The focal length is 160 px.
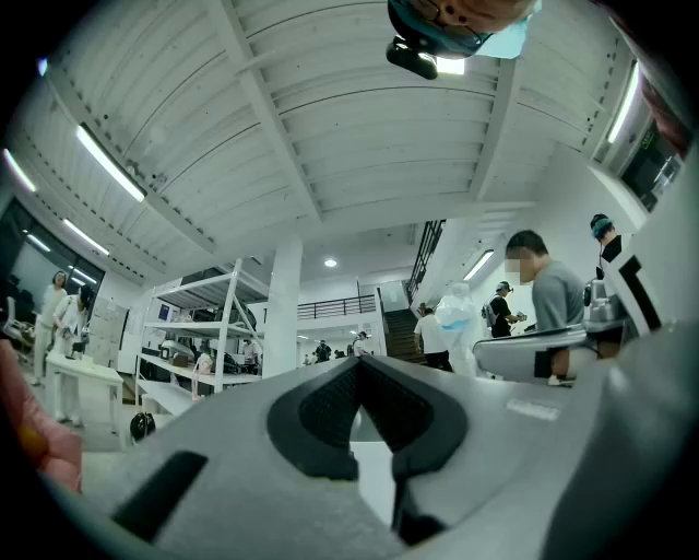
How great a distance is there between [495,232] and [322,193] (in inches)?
122.72

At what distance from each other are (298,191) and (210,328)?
151.1 cm

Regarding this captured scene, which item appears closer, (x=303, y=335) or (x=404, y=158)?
(x=404, y=158)

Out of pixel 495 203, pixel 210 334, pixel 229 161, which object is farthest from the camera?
pixel 495 203

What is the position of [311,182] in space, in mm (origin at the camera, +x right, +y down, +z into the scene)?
(-459, -1062, 1633)

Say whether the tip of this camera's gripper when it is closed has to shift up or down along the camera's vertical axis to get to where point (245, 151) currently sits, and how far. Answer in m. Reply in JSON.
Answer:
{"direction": "up", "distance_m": 1.300}

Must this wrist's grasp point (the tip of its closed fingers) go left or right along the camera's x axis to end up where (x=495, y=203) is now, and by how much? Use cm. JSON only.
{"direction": "right", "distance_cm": 186.4}

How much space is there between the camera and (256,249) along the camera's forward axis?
7.154 ft

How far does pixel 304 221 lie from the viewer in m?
2.056

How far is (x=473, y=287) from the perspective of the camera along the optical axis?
4.250 meters

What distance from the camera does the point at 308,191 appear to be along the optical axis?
157.4 cm

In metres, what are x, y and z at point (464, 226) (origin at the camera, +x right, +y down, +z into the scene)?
(1.694, -0.790, 2.182)

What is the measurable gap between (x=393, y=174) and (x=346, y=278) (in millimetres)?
6802

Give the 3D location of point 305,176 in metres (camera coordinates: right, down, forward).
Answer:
(-0.505, -1.067, 1.527)

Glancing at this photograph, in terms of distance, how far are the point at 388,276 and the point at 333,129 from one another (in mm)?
7297

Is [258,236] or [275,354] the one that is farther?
[258,236]

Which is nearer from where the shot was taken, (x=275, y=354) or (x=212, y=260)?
(x=275, y=354)

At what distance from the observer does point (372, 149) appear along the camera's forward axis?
1354 mm

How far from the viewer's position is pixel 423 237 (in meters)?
4.451

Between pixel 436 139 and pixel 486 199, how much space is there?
3.460 ft

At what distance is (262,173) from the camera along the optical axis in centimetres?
145.6

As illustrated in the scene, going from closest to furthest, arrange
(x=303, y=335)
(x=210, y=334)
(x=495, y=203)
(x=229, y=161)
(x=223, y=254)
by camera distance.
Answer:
(x=229, y=161) → (x=210, y=334) → (x=495, y=203) → (x=223, y=254) → (x=303, y=335)

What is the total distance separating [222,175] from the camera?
4.436 ft

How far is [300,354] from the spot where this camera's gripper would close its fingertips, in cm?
831.2

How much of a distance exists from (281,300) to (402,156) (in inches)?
75.12

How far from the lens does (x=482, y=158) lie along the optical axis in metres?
1.287

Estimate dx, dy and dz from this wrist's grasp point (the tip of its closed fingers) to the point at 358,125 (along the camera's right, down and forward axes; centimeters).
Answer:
(3.7, -140.5, 103.0)
